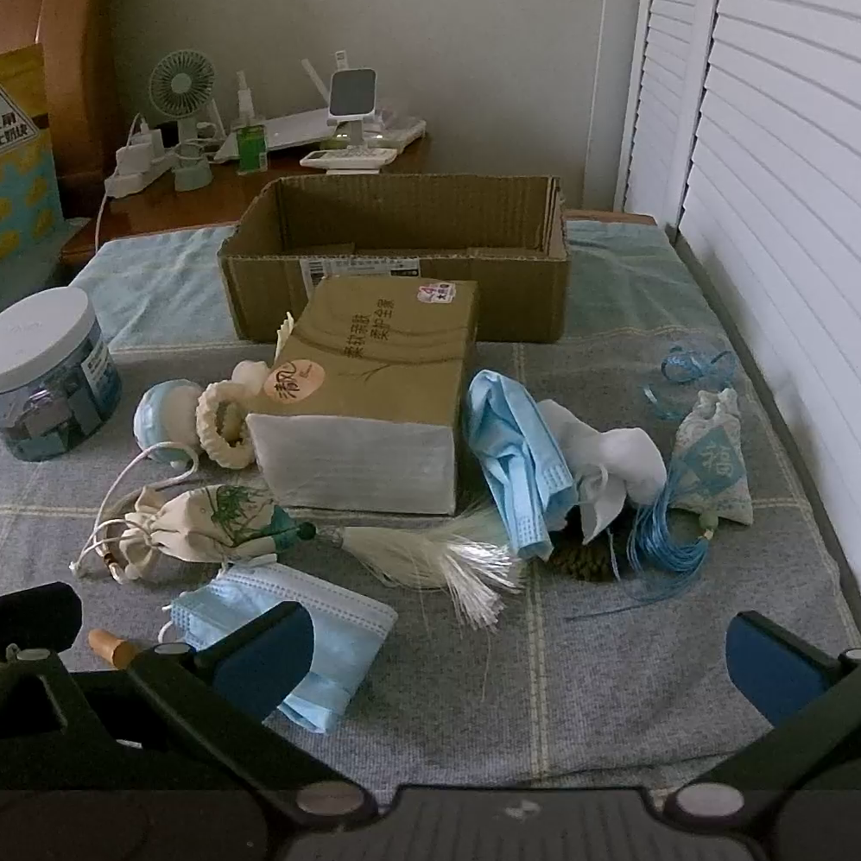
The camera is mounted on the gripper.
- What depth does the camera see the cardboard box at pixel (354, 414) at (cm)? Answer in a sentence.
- The z-distance from the camera to the cardboard box at pixel (354, 414) is 27.0 cm.
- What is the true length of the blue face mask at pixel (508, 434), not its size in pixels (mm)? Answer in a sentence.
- The true length of the blue face mask at pixel (508, 434), not its pixel size, is 77 mm.
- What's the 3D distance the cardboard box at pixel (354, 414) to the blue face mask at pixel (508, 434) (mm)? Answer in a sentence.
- From the cardboard box at pixel (354, 414) to the blue face mask at pixel (508, 434) it is 68 mm.
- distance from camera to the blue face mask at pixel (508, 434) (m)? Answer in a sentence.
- The estimated depth of the blue face mask at pixel (508, 434) from the camera is 0.283 m.
